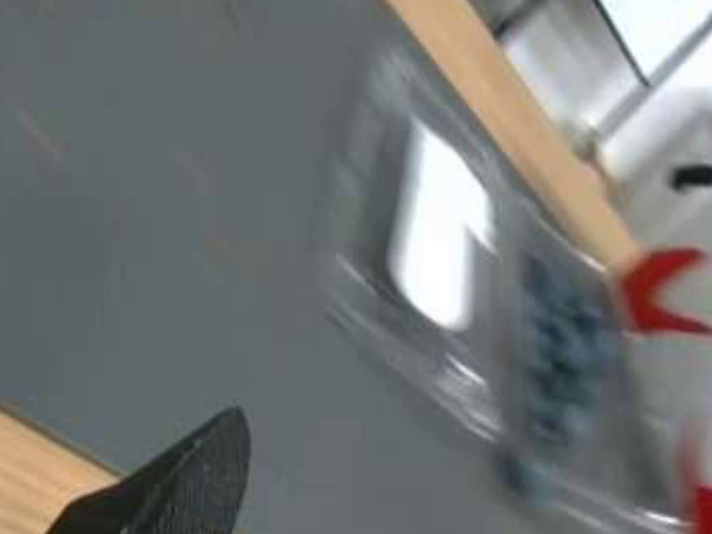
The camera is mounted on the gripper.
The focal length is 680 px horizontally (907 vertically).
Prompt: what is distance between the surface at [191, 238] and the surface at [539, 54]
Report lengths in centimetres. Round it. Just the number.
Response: 295

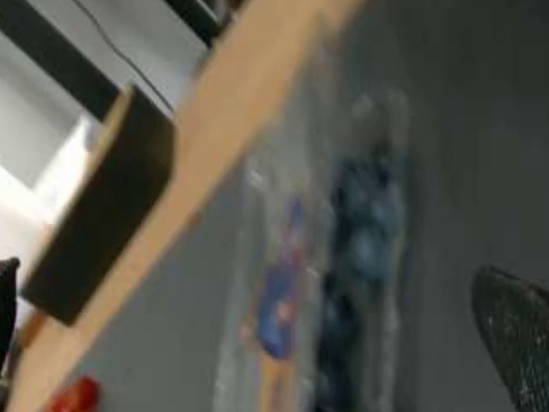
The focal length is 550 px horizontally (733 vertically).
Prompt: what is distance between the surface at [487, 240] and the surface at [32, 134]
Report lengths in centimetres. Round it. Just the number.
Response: 77

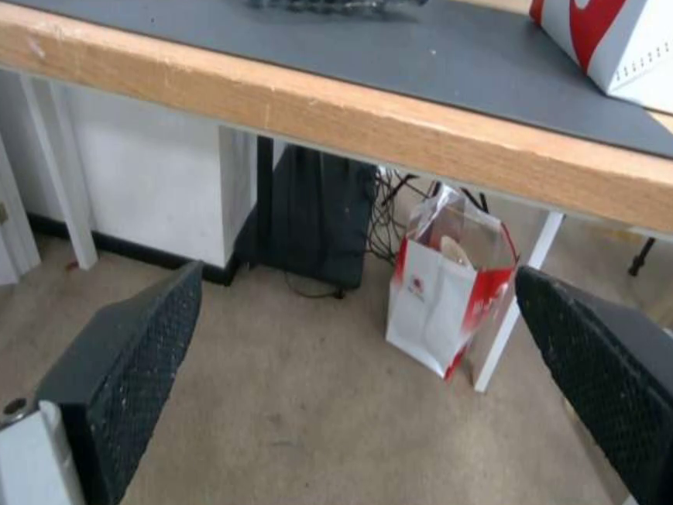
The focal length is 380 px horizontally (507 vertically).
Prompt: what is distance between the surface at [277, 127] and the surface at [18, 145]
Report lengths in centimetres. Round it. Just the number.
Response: 133

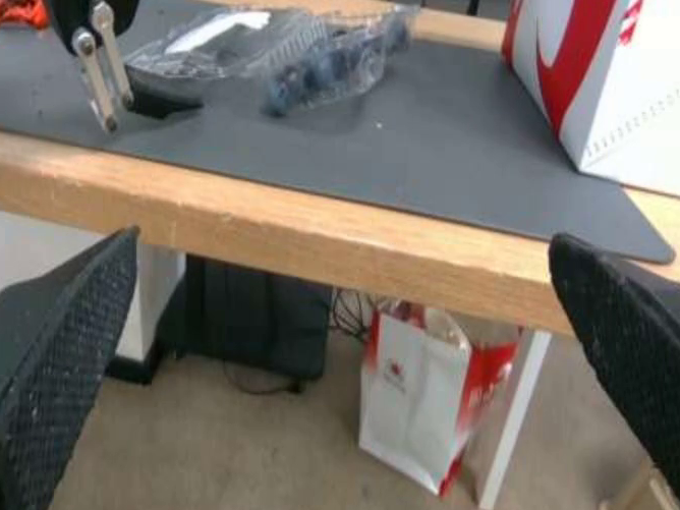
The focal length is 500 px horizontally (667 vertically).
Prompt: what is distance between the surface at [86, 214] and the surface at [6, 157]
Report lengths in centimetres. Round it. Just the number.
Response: 5

